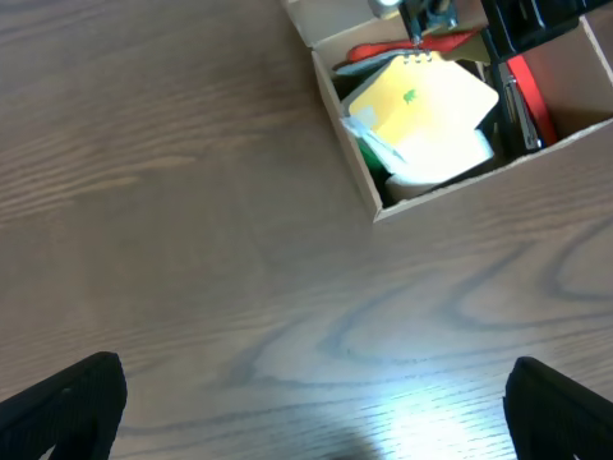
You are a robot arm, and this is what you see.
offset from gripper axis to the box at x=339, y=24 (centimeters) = 2.1 to the right; 7.5 up
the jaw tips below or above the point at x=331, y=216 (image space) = below
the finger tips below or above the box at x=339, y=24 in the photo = below
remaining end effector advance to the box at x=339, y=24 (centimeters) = 28.3
